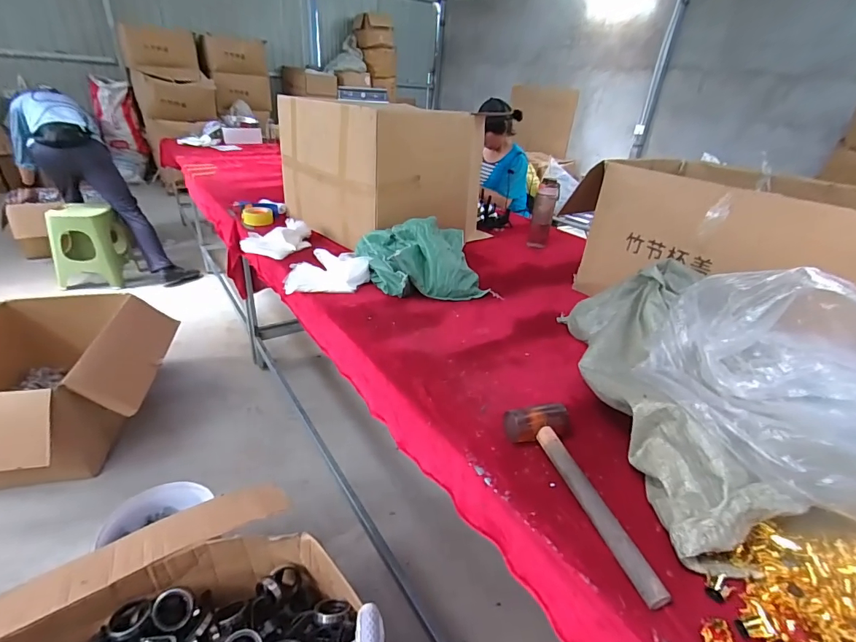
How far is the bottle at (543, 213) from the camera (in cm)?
164.0
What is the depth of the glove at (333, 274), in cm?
122.3
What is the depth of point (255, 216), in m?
1.66
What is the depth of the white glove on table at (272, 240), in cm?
144.4
